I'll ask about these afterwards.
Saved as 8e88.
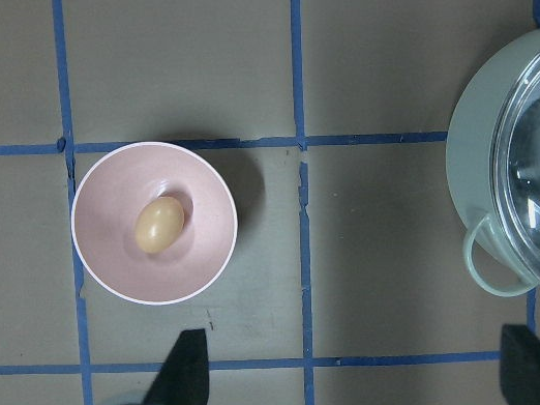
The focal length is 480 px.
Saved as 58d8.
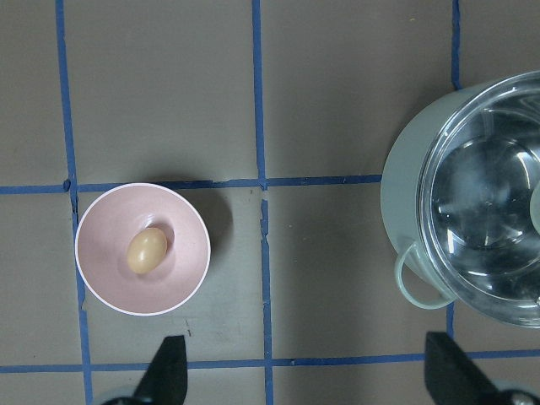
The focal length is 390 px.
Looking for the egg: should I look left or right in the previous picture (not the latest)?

left

